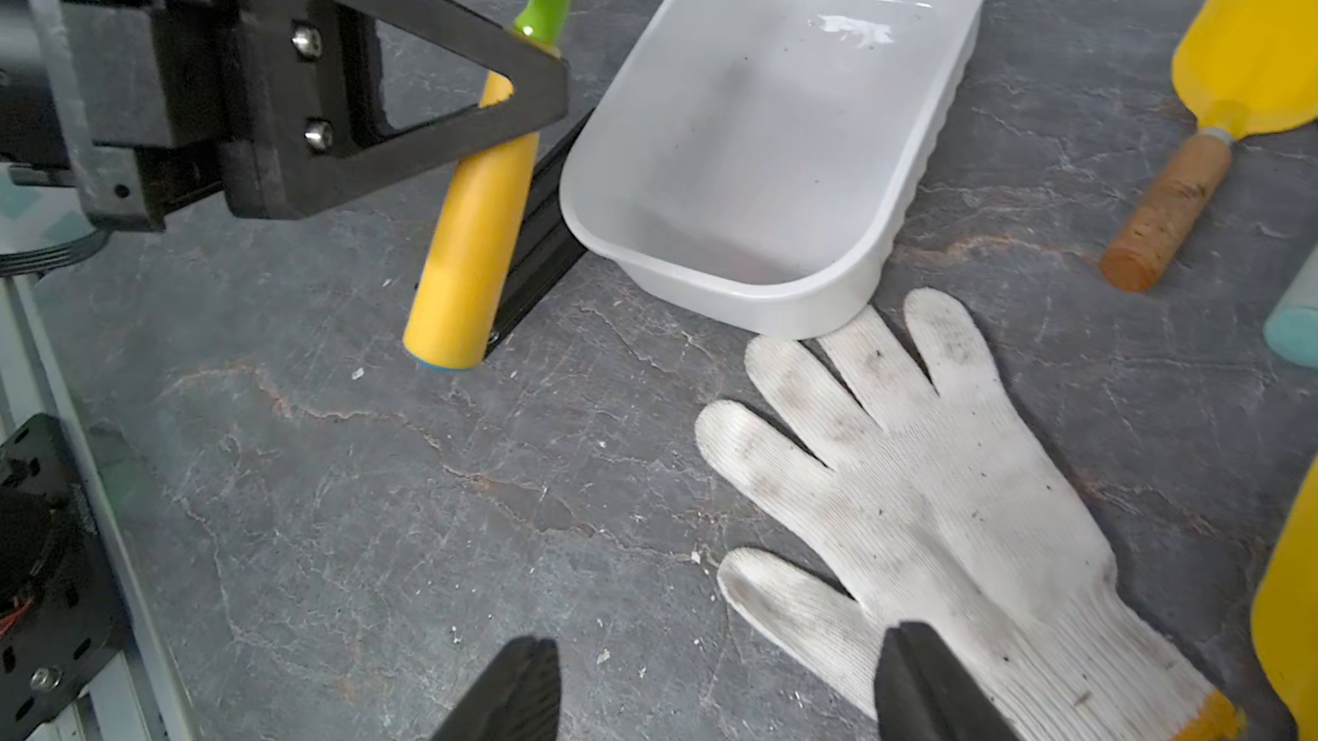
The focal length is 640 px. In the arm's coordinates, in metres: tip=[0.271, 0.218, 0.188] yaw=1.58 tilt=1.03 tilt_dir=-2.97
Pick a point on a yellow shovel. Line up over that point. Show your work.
Yellow shovel: at (1288, 23)
Spot straight below the gripper: (840, 714)
Error right in the picture ≈ 0.236 m
Error up in the picture ≈ 0.266 m
Picture right, in the arm's axes = (cos(yaw), sin(yaw)) = (cos(1.58), sin(1.58)) = (-0.009, 1.000)
Picture up, in the arm's axes = (-sin(yaw), cos(yaw)) = (-1.000, -0.009)
Move = error right × picture right + error up × picture up = 0.236 × (-0.009, 1.000) + 0.266 × (-1.000, -0.009) = (-0.268, 0.234) m
Target = tip + move = (0.271, 0.218) + (-0.268, 0.234) = (0.003, 0.452) m
Length of the move = √((-0.268)² + 0.234²) = 0.356 m
Lined up already (within 0.02 m)? 0.356 ≥ 0.02, so no
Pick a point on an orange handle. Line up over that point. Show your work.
Orange handle: at (1148, 243)
Spot straight below the gripper: (840, 714)
Error right in the picture ≈ 0.142 m
Error up in the picture ≈ 0.158 m
Picture right, in the arm's axes = (cos(yaw), sin(yaw)) = (cos(1.58), sin(1.58)) = (-0.009, 1.000)
Picture up, in the arm's axes = (-sin(yaw), cos(yaw)) = (-1.000, -0.009)
Move = error right × picture right + error up × picture up = 0.142 × (-0.009, 1.000) + 0.158 × (-1.000, -0.009) = (-0.159, 0.141) m
Target = tip + move = (0.271, 0.218) + (-0.159, 0.141) = (0.112, 0.359) m
Length of the move = √((-0.159)² + 0.141²) = 0.213 m
Lined up already (within 0.02 m)? 0.213 ≥ 0.02, so no
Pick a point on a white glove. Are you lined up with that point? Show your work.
White glove: at (932, 500)
Spot straight below the gripper: (840, 714)
Error right in the picture ≈ 0.044 m
Error up in the picture ≈ 0.072 m
Picture right, in the arm's axes = (cos(yaw), sin(yaw)) = (cos(1.58), sin(1.58)) = (-0.009, 1.000)
Picture up, in the arm's axes = (-sin(yaw), cos(yaw)) = (-1.000, -0.009)
Move = error right × picture right + error up × picture up = 0.044 × (-0.009, 1.000) + 0.072 × (-1.000, -0.009) = (-0.072, 0.043) m
Target = tip + move = (0.271, 0.218) + (-0.072, 0.043) = (0.199, 0.261) m
Length of the move = √((-0.072)² + 0.043²) = 0.084 m
Lined up (within 0.02 m)? 0.084 ≥ 0.02, so no
